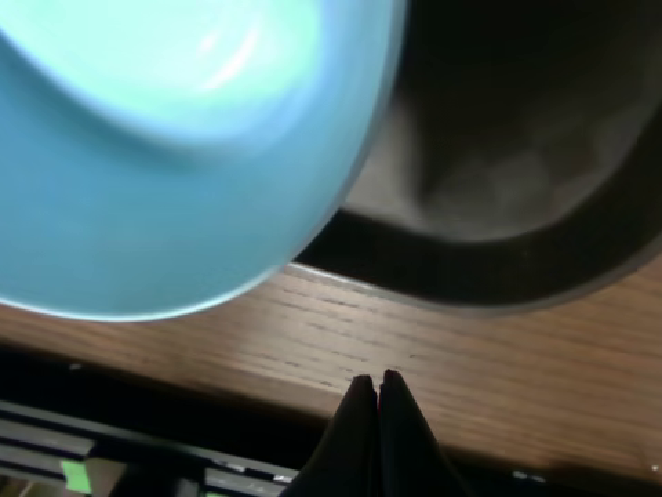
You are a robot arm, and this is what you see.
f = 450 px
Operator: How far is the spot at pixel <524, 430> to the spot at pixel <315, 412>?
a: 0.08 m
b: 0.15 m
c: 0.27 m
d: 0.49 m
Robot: a
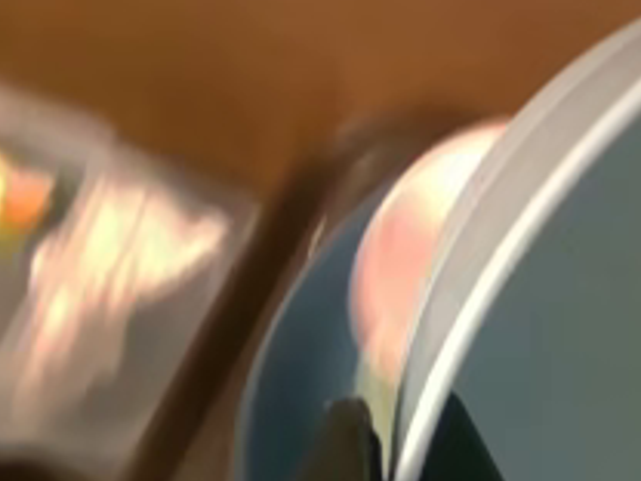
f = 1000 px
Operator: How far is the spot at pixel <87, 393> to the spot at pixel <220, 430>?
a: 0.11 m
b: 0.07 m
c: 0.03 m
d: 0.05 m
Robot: b
